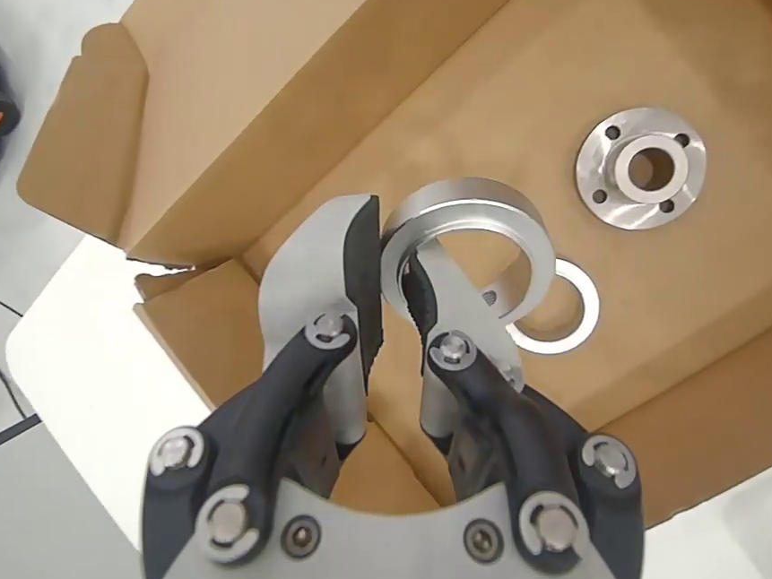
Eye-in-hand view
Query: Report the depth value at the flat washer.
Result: About 8.1 inches.
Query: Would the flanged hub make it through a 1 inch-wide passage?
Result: No
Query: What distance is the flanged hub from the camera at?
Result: That's 7.6 inches.
